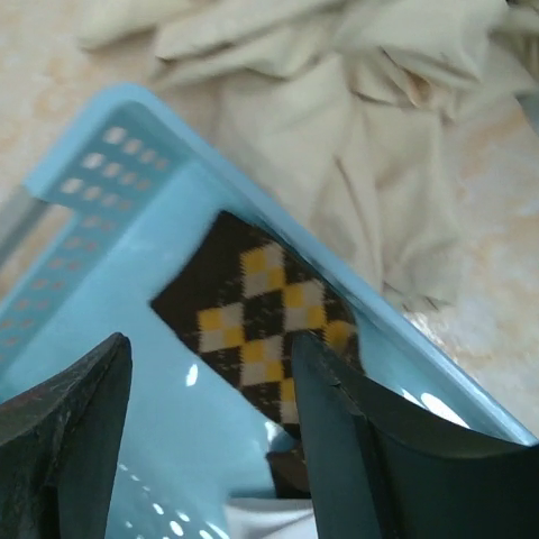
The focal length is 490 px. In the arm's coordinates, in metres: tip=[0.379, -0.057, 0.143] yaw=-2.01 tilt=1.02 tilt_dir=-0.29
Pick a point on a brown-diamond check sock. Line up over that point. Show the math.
Brown-diamond check sock: at (245, 297)
Going straight down, the gripper lands at: (267, 339)
Error right in the image ≈ -0.010 m
Error up in the image ≈ 0.022 m
Image right, in the arm's axes = (cos(yaw), sin(yaw)) = (cos(-2.01), sin(-2.01)) = (-0.425, -0.905)
Image up, in the arm's axes = (-sin(yaw), cos(yaw)) = (0.905, -0.425)
Move = error right * image right + error up * image up = -0.010 * (-0.425, -0.905) + 0.022 * (0.905, -0.425) = (0.024, 0.000) m
Target = tip + move = (0.379, -0.057) + (0.024, 0.000) = (0.403, -0.057) m
Length of the move = sqrt(0.024^2 + 0.000^2) = 0.024 m
Lined up before moving (within 0.02 m)? 0.024 >= 0.02, so no
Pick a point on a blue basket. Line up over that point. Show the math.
Blue basket: at (133, 171)
Going straight down, the gripper lands at: (267, 339)
Error right in the image ≈ -0.059 m
Error up in the image ≈ 0.081 m
Image right, in the arm's axes = (cos(yaw), sin(yaw)) = (cos(-2.01), sin(-2.01)) = (-0.425, -0.905)
Image up, in the arm's axes = (-sin(yaw), cos(yaw)) = (0.905, -0.425)
Move = error right * image right + error up * image up = -0.059 * (-0.425, -0.905) + 0.081 * (0.905, -0.425) = (0.098, 0.019) m
Target = tip + move = (0.379, -0.057) + (0.098, 0.019) = (0.477, -0.038) m
Length of the move = sqrt(0.098^2 + 0.019^2) = 0.100 m
Lined up before moving (within 0.02 m)? 0.100 >= 0.02, so no
